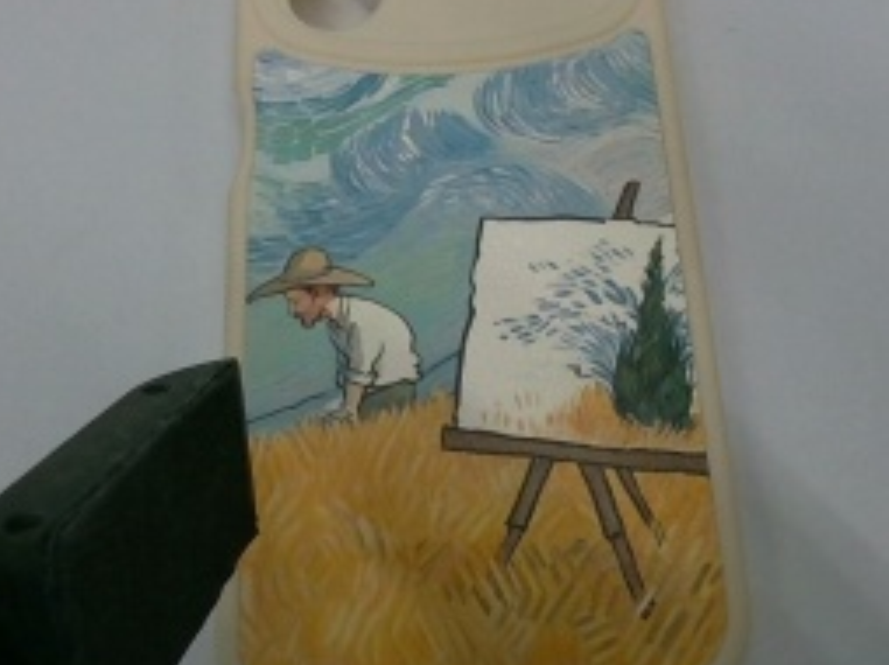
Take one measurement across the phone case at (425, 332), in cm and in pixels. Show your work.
True size: about 8.1 cm
Edges: (229, 332), (705, 332)
Size in the image = 705 - 229 = 476 px
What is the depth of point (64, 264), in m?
0.140
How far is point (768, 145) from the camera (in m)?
0.150
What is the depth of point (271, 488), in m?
0.120
